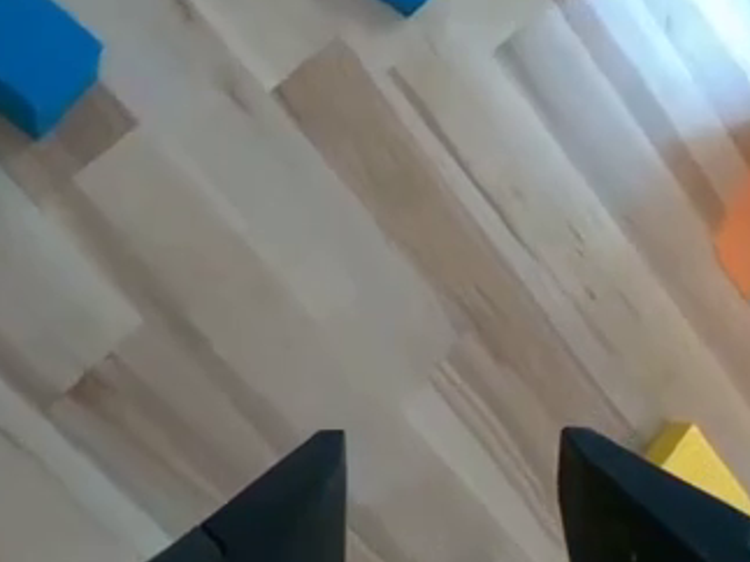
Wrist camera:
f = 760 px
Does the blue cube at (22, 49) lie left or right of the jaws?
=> left
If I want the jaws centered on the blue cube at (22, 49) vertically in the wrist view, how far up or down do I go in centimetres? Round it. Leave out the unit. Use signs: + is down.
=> -6
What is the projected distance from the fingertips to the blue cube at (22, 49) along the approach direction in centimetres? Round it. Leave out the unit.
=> 13
